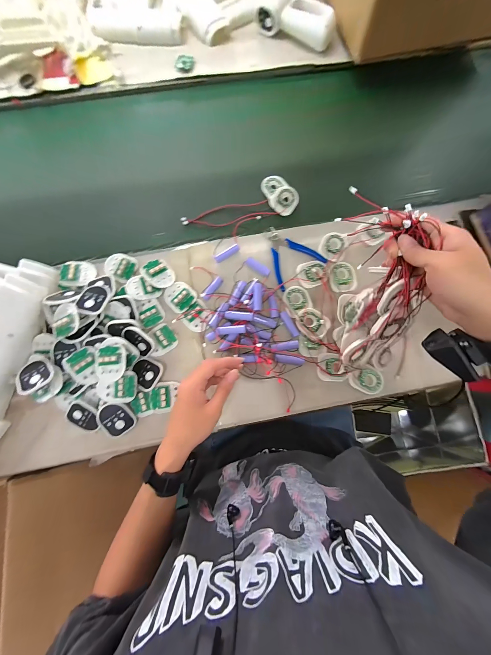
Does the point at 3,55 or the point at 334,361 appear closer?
the point at 334,361

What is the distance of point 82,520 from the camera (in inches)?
19.58

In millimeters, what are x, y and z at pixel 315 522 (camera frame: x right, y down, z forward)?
(80, 224, 292)

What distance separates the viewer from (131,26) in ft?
1.899

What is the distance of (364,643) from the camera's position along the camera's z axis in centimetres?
16.7

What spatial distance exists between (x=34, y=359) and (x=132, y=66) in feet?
2.167

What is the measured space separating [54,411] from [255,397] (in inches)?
13.08

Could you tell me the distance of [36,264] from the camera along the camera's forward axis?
44.9 cm

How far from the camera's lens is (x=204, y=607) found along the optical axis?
0.206 m

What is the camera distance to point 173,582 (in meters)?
0.229

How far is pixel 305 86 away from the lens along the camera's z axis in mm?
599

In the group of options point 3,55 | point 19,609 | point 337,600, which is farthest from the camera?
point 3,55

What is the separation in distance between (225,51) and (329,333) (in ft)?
2.258

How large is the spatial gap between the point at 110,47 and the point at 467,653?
101.5 centimetres

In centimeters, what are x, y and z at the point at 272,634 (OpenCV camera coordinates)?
(1.9, 22.0, 18.3)

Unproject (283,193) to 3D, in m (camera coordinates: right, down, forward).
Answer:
(0.078, -0.273, 0.519)

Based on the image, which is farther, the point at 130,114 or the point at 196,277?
the point at 130,114

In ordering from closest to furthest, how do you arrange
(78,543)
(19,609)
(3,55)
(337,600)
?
(337,600) < (19,609) < (78,543) < (3,55)

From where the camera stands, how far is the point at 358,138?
2.116 feet

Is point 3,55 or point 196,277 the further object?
point 3,55

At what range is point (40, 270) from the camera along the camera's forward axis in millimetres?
448

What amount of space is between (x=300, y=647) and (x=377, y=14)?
907 millimetres

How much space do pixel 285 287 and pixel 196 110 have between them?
0.539m
